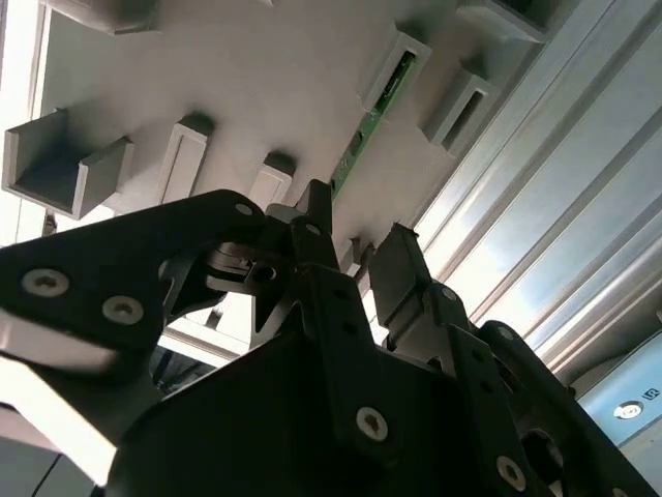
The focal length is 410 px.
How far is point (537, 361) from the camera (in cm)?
11.4
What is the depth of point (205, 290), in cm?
10.5
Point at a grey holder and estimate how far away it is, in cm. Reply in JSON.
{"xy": [44, 171], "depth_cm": 21.0}
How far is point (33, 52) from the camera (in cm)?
20.6
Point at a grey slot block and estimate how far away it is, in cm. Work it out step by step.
Pixel: (462, 108)
Opposite edges: (439, 145), (481, 78)
Apparent size = sqrt((481 - 439)^2 + (145 - 78)^2) = 79 px
Actual size ≈ 3.3 cm
Distance = focal length * actual size / apparent size = 410 * 3.3 / 79 = 17.1 cm
